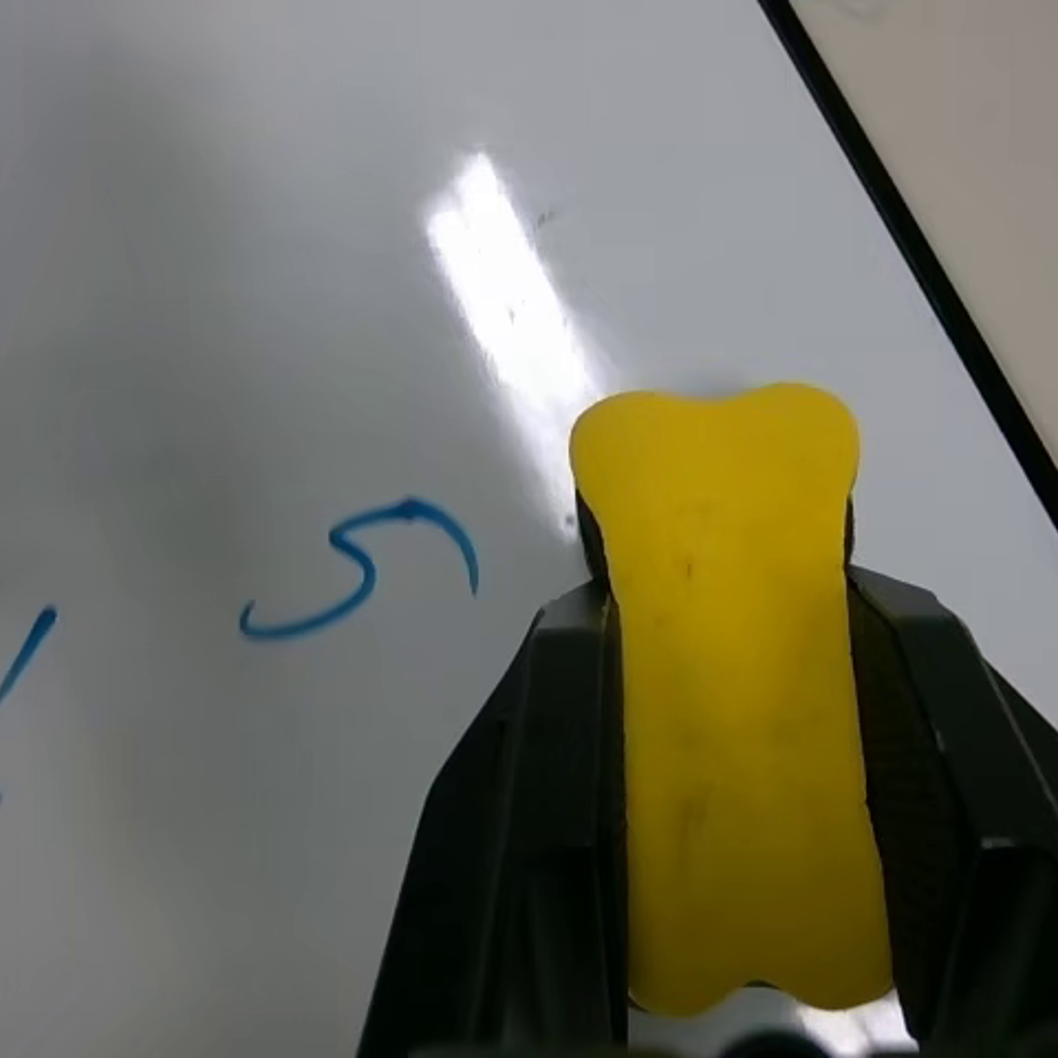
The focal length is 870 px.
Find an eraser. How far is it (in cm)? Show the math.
Pixel: (732, 706)
Edges: (711, 399), (748, 984)
Apparent size = sqrt((748 - 711)**2 + (984 - 399)**2) = 586 px
Physical size ~ 6.0 cm
Depth = focal length * physical size / apparent size = 870 * 6.0 / 586 = 8.9 cm
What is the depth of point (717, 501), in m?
0.10
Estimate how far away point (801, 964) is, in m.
0.08
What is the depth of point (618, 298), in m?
0.14
